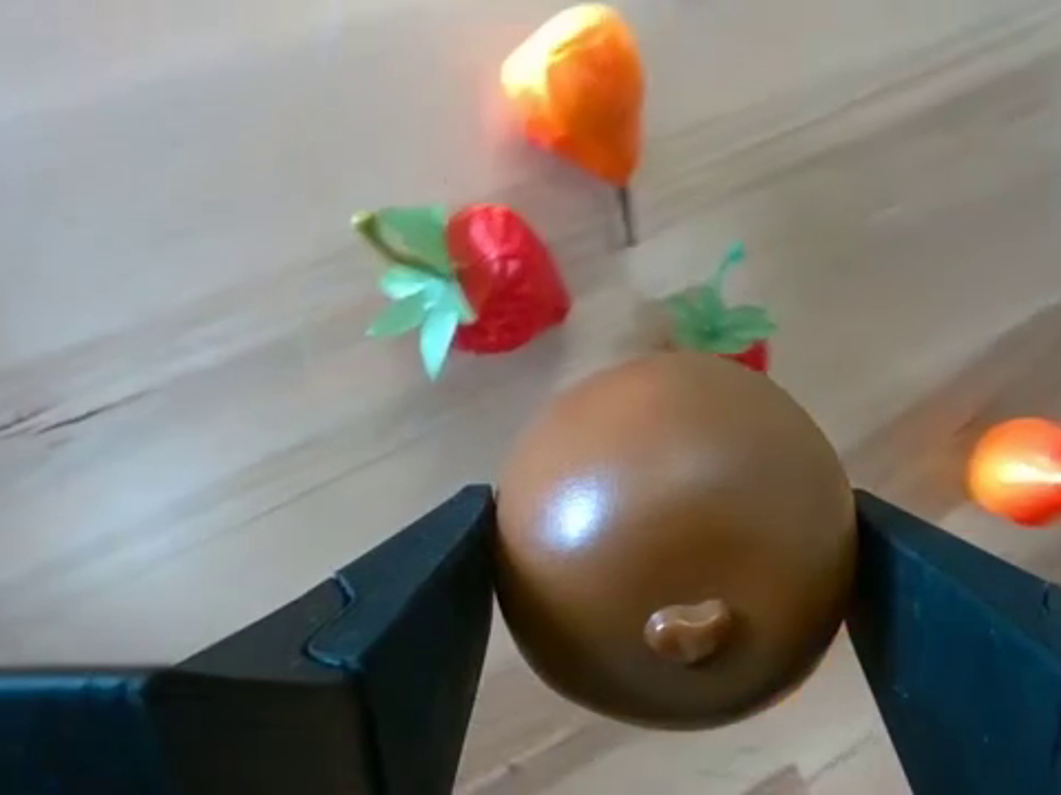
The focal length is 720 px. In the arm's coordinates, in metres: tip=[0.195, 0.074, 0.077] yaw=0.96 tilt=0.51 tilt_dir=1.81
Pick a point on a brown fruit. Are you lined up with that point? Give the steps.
Brown fruit: at (675, 506)
Where the gripper would land: (660, 527)
Offset right in the image ≈ -0.010 m (measured in the arm's xy plane; from this camera angle, the point appears right of the landing spot)
Offset up in the image ≈ 0.007 m
Image right, in the arm's axes = (cos(yaw), sin(yaw)) = (cos(0.96), sin(0.96)) = (0.574, 0.819)
Image up, in the arm's axes = (-sin(yaw), cos(yaw)) = (-0.819, 0.574)
Move = offset right * image right + offset up * image up = -0.010 * (0.574, 0.819) + 0.007 * (-0.819, 0.574) = (-0.011, -0.004) m
Target = tip + move = (0.195, 0.074) + (-0.011, -0.004) = (0.184, 0.070) m
Length of the move = sqrt((-0.011)^2 + (-0.004)^2) = 0.012 m
Lined up (within 0.02 m)? 0.012 < 0.02, so yes
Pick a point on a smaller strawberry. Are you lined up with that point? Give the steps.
Smaller strawberry: at (719, 330)
Where the gripper would land: (660, 527)
Offset right in the image ≈ 0.042 m
Offset up in the image ≈ 0.039 m
Image right, in the arm's axes = (cos(yaw), sin(yaw)) = (cos(0.96), sin(0.96)) = (0.574, 0.819)
Image up, in the arm's axes = (-sin(yaw), cos(yaw)) = (-0.819, 0.574)
Move = offset right * image right + offset up * image up = 0.042 * (0.574, 0.819) + 0.039 * (-0.819, 0.574) = (-0.008, 0.057) m
Target = tip + move = (0.195, 0.074) + (-0.008, 0.057) = (0.187, 0.131) m
Length of the move = sqrt((-0.008)^2 + 0.057^2) = 0.058 m
Lined up (within 0.02 m)? 0.058 >= 0.02, so no
